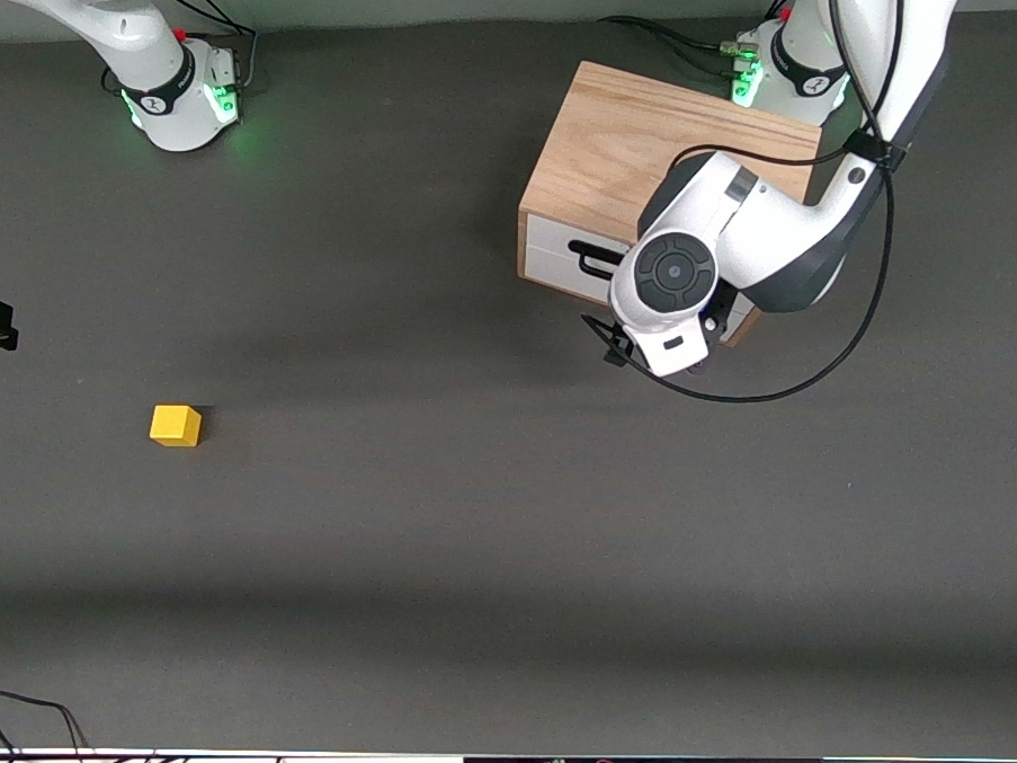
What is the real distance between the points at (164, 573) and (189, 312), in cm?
39.7
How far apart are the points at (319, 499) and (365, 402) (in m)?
0.155
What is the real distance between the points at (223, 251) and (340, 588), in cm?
56.7
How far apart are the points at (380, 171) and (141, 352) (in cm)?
47.8
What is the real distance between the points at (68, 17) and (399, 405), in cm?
69.8
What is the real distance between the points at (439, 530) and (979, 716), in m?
0.715
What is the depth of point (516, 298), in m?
1.148
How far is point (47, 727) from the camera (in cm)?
95.6
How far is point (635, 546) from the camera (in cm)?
100.8
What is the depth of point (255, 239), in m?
1.204
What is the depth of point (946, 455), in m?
1.028
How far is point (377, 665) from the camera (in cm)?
96.9
